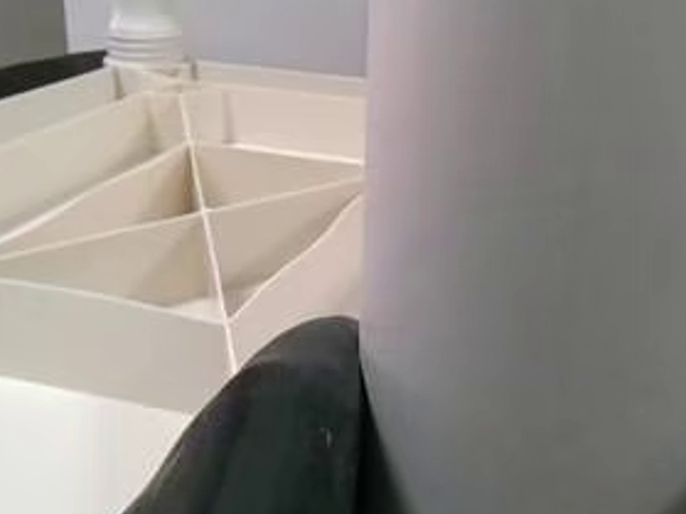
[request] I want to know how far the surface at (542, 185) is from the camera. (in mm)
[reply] 65
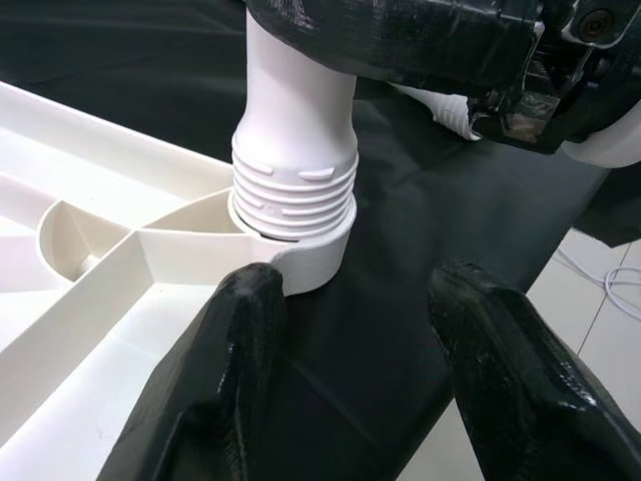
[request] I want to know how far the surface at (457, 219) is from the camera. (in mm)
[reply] 241
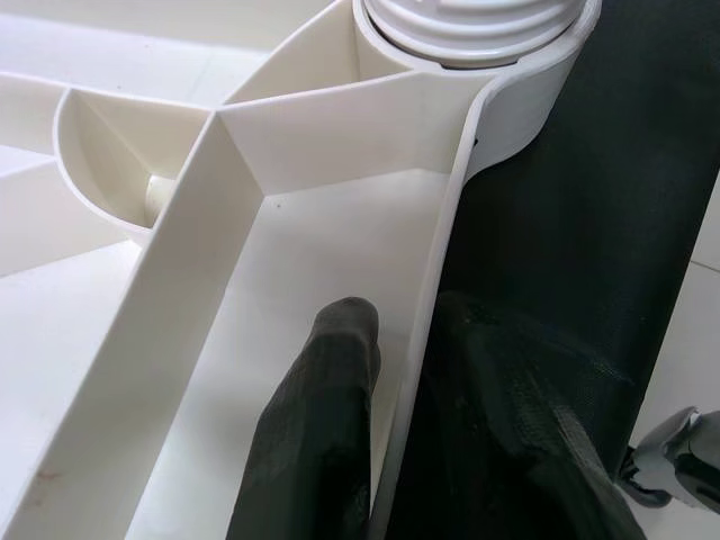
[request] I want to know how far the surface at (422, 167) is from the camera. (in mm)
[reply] 136
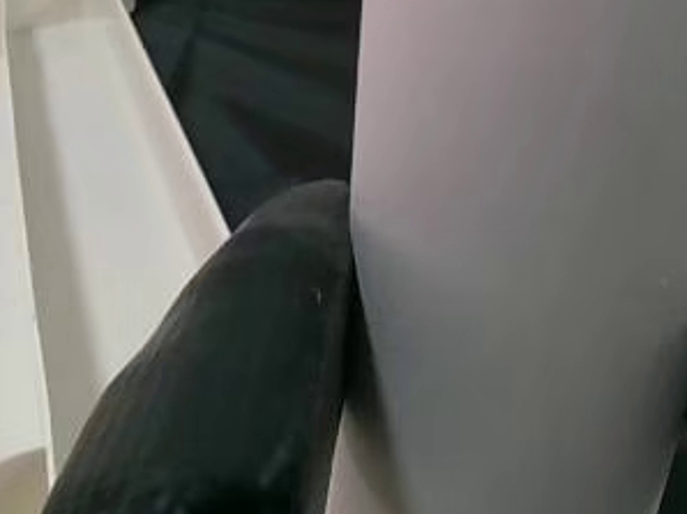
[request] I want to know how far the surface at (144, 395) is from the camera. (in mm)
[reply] 65
